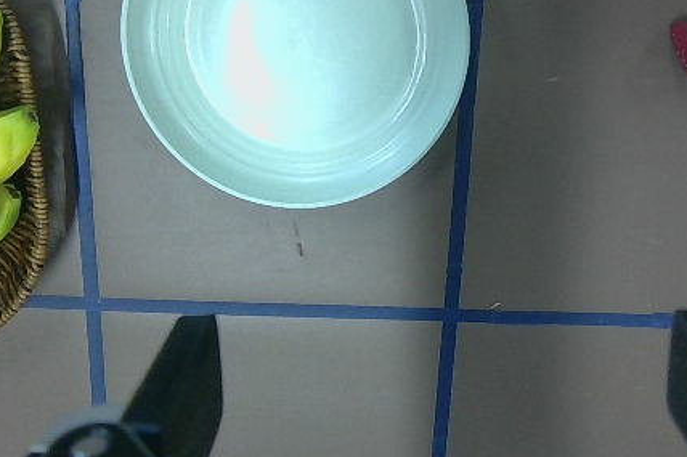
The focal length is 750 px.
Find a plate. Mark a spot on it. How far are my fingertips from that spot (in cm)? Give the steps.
Where the fingertips would meet: at (444, 329), depth ≈ 15.9 cm
Plate: at (297, 29), depth ≈ 44.2 cm
Forward = object depth - fingertip depth = 44.2 - 15.9 = 28.3 cm
Right of the fingertips ≈ -6.6 cm
Down from the fingertips ≈ -10.8 cm
Total distance = sqrt(forward^2 + right^2 + down^2) = sqrt(28.3^2 + (-6.6)^2 + (-10.8)^2) = 31.0 cm
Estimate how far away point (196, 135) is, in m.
0.449
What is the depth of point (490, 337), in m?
0.510
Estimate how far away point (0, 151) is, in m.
0.402
